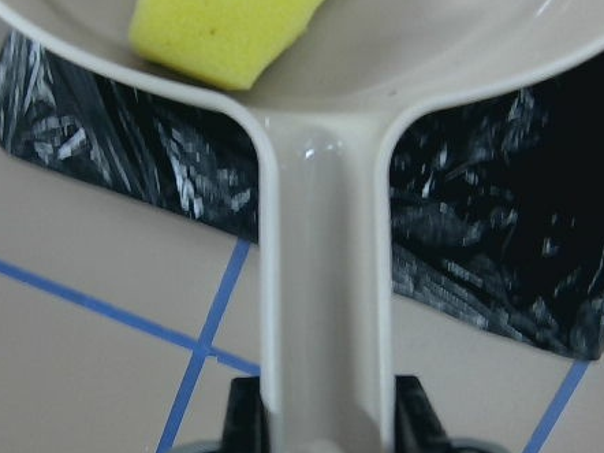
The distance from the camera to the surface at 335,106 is 7 inches.
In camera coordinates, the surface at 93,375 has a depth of 18 inches.
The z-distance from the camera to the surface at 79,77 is 13 inches.
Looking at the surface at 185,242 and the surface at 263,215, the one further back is the surface at 185,242.
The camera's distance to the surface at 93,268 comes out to 17 inches.
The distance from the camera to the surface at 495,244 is 13 inches.
